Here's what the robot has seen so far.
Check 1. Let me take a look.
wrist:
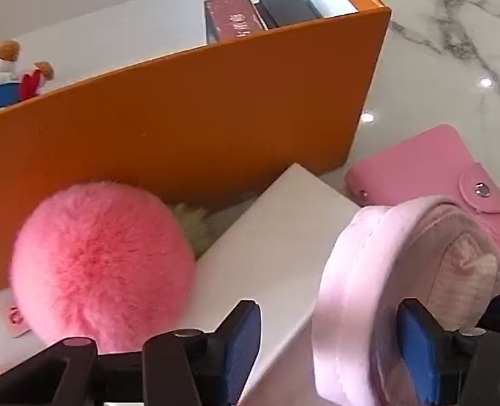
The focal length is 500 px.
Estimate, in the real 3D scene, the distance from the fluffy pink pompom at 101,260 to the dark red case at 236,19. 13 cm
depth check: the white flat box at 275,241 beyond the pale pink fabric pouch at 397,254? yes
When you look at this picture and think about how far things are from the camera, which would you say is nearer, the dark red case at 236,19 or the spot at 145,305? the spot at 145,305
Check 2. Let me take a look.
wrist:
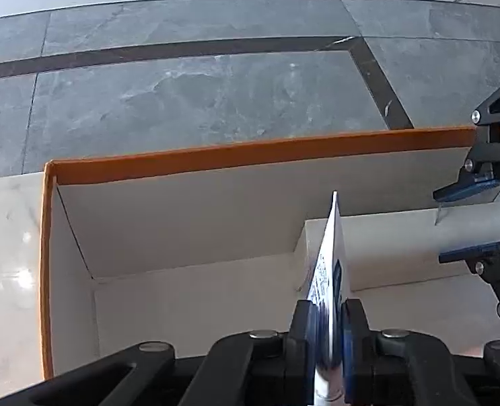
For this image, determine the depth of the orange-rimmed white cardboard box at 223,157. 25 cm
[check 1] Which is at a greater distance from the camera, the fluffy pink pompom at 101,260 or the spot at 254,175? the spot at 254,175
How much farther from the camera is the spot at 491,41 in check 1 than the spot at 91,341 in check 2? 10 cm
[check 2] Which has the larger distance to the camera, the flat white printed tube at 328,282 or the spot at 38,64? the spot at 38,64
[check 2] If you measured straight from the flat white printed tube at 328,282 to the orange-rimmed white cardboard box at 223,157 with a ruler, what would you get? 13 cm
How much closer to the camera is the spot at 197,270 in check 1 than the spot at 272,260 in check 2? 10 cm
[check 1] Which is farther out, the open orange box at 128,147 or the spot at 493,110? the spot at 493,110
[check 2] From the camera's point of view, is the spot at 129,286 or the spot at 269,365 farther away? the spot at 129,286
